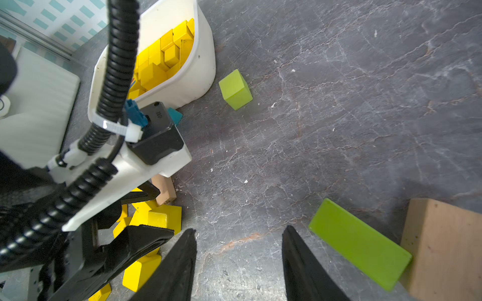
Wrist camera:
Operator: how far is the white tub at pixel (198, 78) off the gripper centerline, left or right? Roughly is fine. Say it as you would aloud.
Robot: Five centimetres to the left.
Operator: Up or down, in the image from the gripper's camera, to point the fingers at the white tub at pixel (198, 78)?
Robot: Up.
